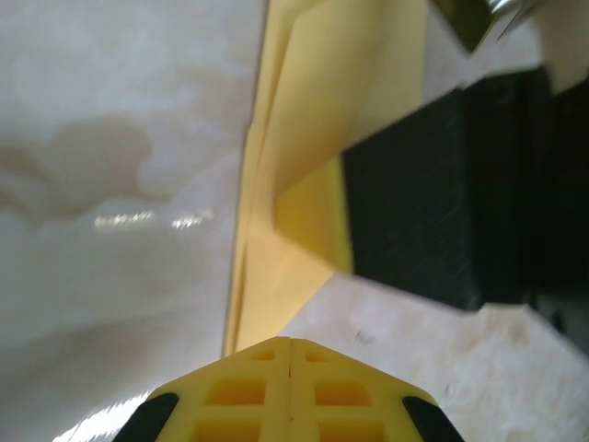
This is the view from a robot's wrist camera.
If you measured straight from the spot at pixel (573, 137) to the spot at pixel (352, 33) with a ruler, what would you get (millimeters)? Around 108 millimeters
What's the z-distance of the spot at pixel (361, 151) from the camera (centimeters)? Around 9 centimeters
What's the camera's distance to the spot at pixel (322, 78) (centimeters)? Around 15 centimeters
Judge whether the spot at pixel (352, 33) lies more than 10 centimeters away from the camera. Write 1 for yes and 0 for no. 1
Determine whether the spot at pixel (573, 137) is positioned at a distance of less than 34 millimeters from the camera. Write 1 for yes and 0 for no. 0
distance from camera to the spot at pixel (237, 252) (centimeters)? Around 13 centimeters
